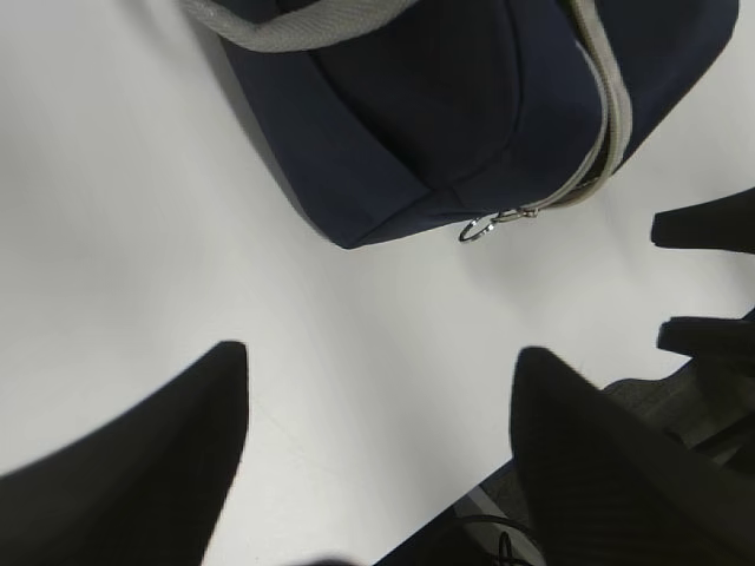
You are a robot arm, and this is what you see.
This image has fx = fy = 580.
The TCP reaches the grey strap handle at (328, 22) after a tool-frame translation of 22 millimeters to the left, 82 millimeters up and 133 millimeters forward.
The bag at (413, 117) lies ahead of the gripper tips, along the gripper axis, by 130 millimeters.
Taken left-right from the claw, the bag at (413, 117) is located 10 millimeters to the right.
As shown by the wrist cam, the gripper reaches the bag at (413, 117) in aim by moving up.
